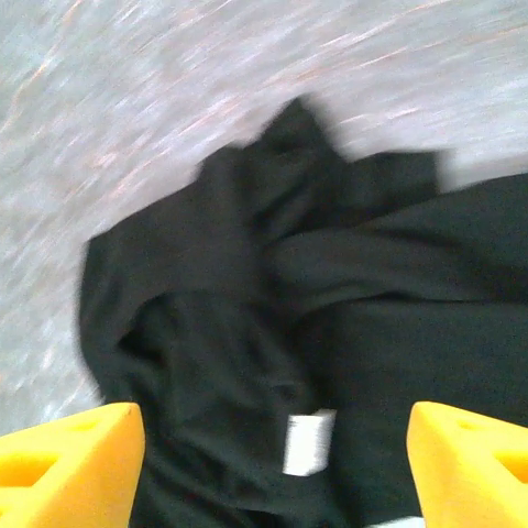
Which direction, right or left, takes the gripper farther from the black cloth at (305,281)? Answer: left
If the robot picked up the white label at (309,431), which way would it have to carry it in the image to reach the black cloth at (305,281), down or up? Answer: up
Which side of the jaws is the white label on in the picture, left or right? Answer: right
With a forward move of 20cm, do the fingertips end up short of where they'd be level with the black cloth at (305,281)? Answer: no
